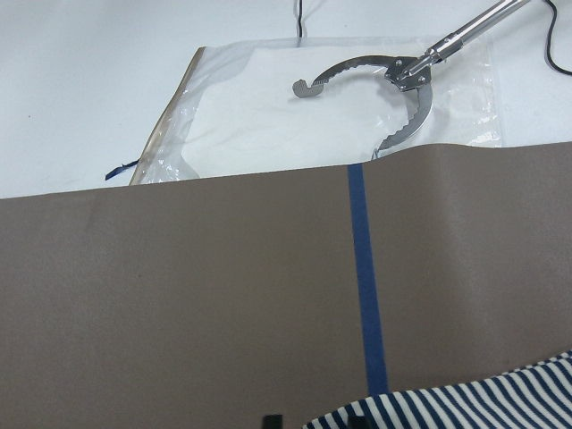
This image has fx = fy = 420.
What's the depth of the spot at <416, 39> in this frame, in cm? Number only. 50.6
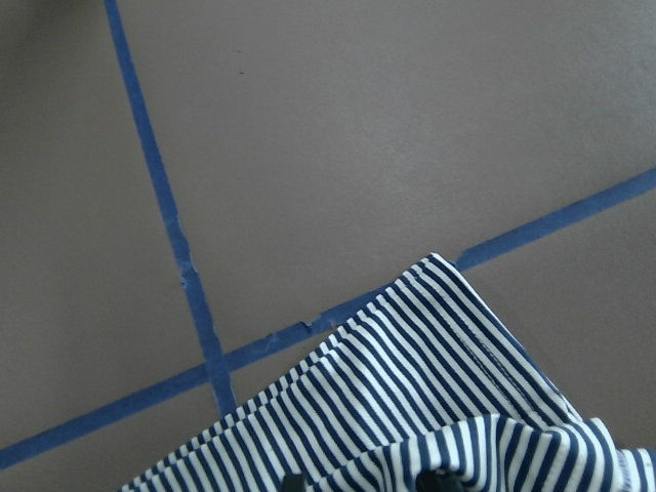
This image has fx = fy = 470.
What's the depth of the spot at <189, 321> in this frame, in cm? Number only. 25.0
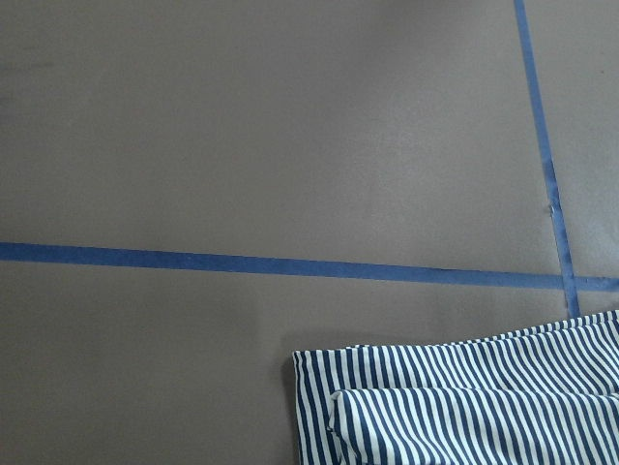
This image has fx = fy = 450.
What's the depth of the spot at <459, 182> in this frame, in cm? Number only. 31.7
